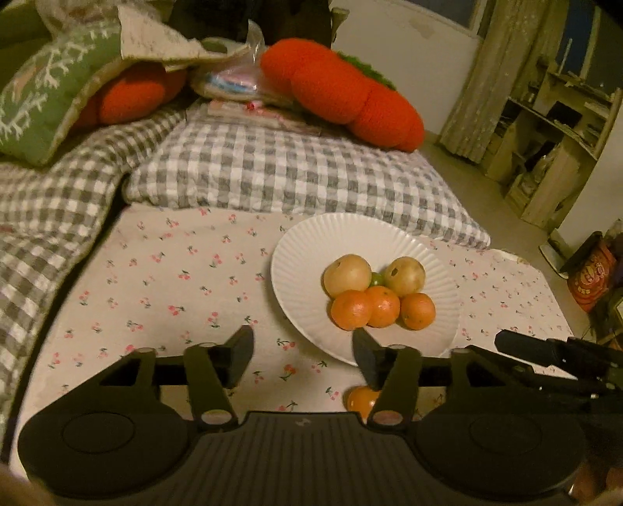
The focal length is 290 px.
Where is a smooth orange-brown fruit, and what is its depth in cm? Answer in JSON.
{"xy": [386, 303], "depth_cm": 27.5}
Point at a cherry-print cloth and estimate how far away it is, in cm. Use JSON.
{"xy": [171, 281], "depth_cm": 29.1}
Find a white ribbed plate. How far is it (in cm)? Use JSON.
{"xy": [323, 238], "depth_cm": 33.9}
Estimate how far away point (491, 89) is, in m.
1.504
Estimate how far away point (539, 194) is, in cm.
137.3
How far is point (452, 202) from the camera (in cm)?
44.9
